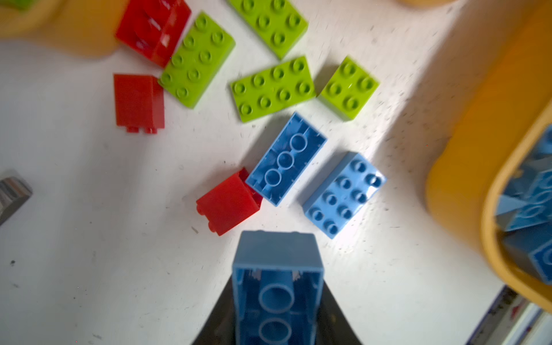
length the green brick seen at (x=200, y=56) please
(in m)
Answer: 0.061 meters.
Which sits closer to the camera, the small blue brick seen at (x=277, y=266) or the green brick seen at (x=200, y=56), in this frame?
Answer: The small blue brick.
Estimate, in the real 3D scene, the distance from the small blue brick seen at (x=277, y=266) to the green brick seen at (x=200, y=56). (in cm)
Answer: 15.4 centimeters.
